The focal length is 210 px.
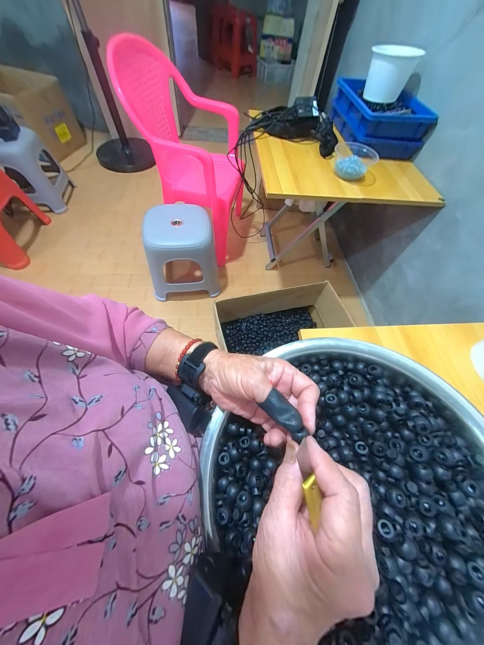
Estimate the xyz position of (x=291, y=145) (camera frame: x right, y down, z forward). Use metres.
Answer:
(0.187, -0.676, 0.810)

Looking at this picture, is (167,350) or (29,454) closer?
(29,454)

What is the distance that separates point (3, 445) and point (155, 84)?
119.8 centimetres

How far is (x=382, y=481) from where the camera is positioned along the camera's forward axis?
9.56 inches

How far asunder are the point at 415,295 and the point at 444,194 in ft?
1.129

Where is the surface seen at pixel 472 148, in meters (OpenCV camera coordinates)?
(0.686, -0.518, 0.632)

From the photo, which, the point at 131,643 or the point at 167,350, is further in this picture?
the point at 167,350

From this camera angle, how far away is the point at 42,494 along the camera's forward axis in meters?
0.139

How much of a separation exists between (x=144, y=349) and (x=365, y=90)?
1171mm

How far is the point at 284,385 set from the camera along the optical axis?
0.244m

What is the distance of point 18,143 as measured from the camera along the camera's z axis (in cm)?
109.3

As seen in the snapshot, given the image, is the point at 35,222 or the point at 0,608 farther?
the point at 35,222

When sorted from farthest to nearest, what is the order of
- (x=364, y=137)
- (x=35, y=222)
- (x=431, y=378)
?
(x=35, y=222), (x=364, y=137), (x=431, y=378)

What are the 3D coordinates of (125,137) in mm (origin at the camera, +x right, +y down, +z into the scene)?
(-857, -1361, 1567)

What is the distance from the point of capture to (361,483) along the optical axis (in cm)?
16.6

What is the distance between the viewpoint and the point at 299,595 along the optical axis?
0.441ft

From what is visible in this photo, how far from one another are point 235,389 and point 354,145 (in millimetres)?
898

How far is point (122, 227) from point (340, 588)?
152.6cm

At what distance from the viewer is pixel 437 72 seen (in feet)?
2.328

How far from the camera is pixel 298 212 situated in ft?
4.493

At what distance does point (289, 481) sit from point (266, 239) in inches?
51.01

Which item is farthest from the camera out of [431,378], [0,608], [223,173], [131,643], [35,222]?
[35,222]

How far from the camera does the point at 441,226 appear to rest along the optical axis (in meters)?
0.718
